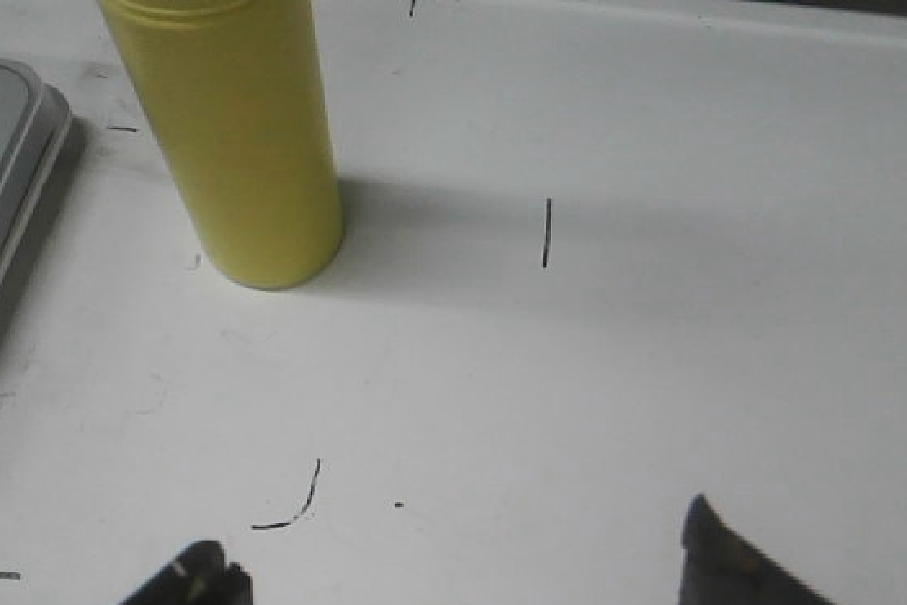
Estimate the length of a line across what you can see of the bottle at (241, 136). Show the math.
Real size ≈ 5.8 cm
Edge pixels: (160, 149), (327, 124)
Apparent size = sqrt((327 - 160)^2 + (149 - 124)^2) = 169 px
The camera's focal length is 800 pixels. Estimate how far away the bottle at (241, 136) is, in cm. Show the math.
Distance = focal length * real size / apparent size = 800 * 5.8 / 169 = 27.5 cm
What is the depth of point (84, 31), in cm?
41.6
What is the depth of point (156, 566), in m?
0.30
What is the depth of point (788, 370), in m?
0.34
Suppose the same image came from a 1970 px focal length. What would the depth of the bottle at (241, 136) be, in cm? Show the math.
Distance = focal length * real size / apparent size = 1970 * 5.8 / 169 = 67.6 cm
